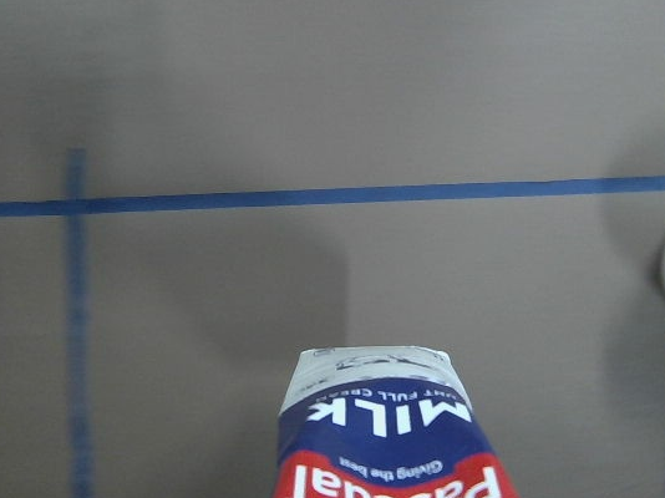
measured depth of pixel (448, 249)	37cm
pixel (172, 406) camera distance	37cm
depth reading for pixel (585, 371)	37cm
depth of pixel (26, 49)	36cm
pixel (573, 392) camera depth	37cm
